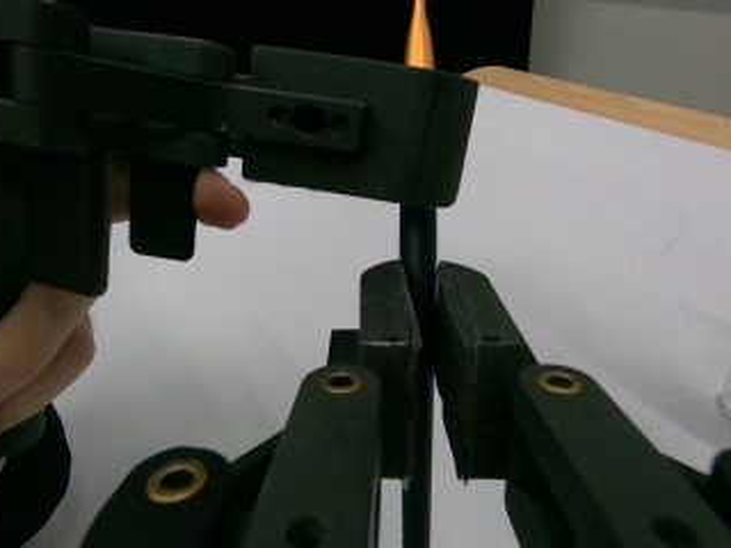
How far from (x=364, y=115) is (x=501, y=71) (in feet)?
1.97

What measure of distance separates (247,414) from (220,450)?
21 millimetres

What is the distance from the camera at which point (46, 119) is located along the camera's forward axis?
0.08 meters

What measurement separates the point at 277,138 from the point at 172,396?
22.8 cm

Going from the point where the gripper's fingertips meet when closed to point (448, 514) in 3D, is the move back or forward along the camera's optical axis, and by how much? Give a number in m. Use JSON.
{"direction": "forward", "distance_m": 0.079}

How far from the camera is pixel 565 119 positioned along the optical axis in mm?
432

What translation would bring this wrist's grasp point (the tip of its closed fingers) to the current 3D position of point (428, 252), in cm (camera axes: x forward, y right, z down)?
(-2.3, 0.0, -1.0)

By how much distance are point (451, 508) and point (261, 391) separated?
110 millimetres

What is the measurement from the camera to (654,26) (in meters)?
1.25

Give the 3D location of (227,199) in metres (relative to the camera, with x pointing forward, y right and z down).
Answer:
(0.136, -0.038, -0.020)

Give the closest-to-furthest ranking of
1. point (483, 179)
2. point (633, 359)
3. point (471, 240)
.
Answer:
point (633, 359) < point (471, 240) < point (483, 179)

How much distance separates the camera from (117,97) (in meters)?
0.08

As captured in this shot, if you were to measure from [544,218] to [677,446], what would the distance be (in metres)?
0.17

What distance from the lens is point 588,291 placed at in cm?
27.0

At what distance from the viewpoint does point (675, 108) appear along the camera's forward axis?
0.46 m

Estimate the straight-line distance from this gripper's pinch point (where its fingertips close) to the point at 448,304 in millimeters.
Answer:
29

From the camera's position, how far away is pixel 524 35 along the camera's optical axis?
1399 millimetres

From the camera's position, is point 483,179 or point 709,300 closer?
point 709,300

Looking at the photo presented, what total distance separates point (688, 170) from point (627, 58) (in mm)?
1231

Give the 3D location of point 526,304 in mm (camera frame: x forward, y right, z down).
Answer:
(270, 88, 17)

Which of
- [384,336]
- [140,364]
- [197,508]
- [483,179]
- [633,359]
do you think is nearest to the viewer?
[197,508]

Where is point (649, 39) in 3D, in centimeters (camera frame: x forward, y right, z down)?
(127.8, 74.7, -61.5)

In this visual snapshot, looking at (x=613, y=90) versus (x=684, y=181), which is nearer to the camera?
(x=684, y=181)

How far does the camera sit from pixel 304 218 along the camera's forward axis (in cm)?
37.7

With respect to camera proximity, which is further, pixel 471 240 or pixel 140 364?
pixel 471 240

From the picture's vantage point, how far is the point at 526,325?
259 mm

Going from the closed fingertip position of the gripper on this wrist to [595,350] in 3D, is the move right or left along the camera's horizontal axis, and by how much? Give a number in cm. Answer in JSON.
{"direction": "right", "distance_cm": 10.1}
